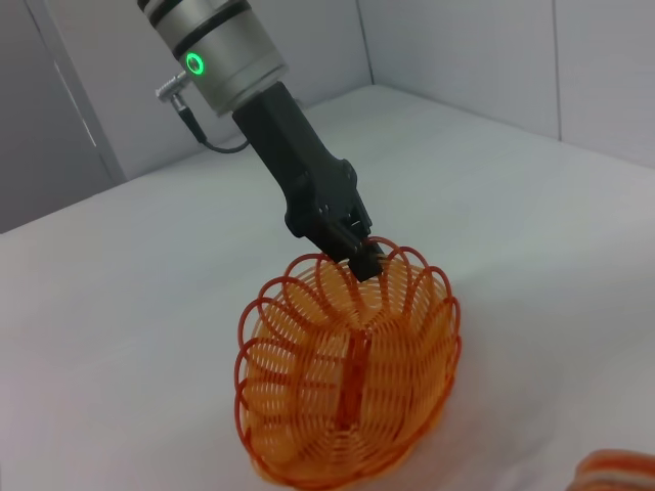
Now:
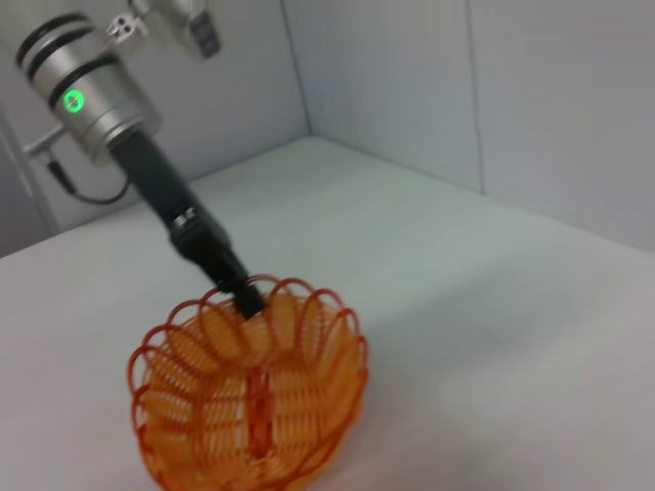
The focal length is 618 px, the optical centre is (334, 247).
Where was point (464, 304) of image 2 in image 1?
[541, 254]
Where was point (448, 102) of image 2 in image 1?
[526, 42]
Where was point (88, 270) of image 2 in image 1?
[154, 218]
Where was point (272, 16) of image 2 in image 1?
out of view
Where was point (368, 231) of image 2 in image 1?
[436, 180]
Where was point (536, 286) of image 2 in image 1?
[622, 236]
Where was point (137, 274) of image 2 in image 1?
[202, 222]
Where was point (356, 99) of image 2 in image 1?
[423, 43]
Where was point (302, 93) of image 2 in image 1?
[364, 39]
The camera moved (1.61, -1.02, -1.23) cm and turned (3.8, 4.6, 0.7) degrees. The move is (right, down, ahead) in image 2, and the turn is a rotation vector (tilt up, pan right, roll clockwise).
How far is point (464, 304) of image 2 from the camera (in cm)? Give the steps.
In image 1: (541, 254)
Lens distortion: small
Without the rotation = (541, 254) rotated by (-3.8, -4.6, -0.7) degrees = (488, 292)
Parallax in x = 488 − 464 = 24 px
Pixels from centre = 488 − 334 = 154 px
Depth = (focal length × move right − pixels from centre × move ahead) / parallax = (618 × 1.61 − 154 × (-1.23)) / 24 = (994.98 − (-189.42)) / 24 = 1184.4 / 24 = 49.4 cm
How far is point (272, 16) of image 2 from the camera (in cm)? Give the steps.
In image 1: out of view, so can't triangulate
Depth ≈ 89.7 cm
